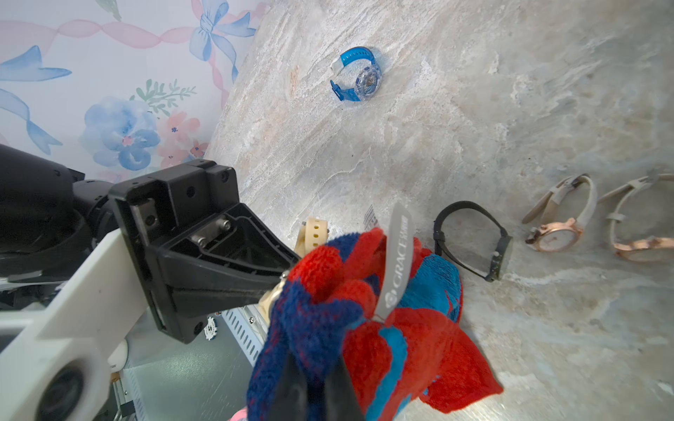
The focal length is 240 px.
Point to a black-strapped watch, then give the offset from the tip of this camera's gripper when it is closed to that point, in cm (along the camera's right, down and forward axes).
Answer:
[474,241], offset (16.1, -2.0, 15.5)

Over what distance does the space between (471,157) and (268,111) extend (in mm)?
374

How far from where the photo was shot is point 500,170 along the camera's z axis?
0.810 ft

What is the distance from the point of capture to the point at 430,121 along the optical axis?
0.966 ft

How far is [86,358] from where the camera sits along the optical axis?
92mm

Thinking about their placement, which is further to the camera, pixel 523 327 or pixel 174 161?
pixel 174 161

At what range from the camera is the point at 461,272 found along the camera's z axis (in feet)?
0.82

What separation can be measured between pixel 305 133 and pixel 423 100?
7.59 inches

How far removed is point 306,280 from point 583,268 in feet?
0.86

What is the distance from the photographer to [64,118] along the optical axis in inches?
17.76

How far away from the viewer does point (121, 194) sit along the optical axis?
0.12 meters

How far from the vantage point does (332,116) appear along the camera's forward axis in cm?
38.5

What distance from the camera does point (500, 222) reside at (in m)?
0.24

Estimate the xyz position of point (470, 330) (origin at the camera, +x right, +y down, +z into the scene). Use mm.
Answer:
(151, 114, 240)

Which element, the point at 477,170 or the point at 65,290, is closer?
the point at 65,290

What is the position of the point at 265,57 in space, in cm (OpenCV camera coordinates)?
(-12.4, -31.2, 51.5)

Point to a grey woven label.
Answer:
(399, 262)

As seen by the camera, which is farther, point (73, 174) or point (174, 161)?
point (174, 161)

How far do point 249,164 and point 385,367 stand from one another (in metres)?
0.46
